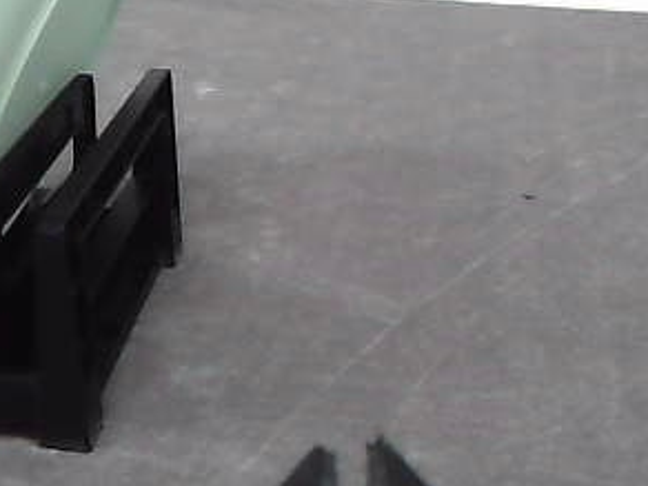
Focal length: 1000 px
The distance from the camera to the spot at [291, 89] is 54.5 centimeters.
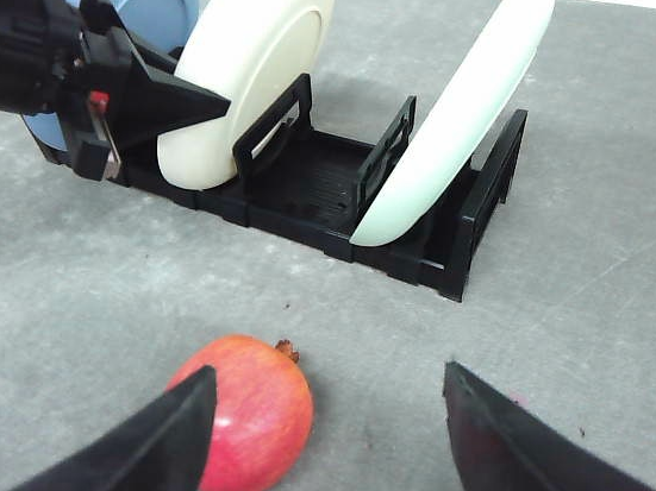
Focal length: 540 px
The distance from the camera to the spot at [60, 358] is 35.7 centimeters.
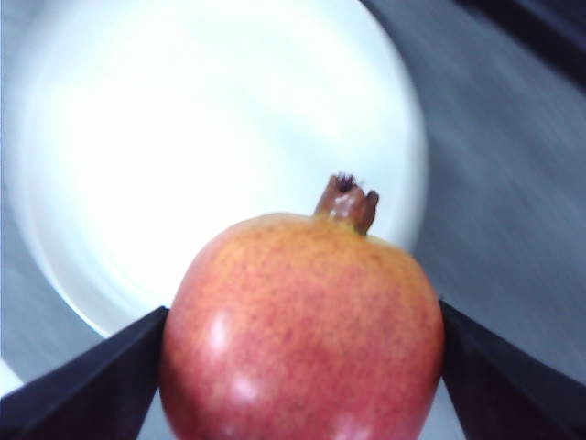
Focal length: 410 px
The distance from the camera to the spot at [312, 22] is 21.1 centimeters.
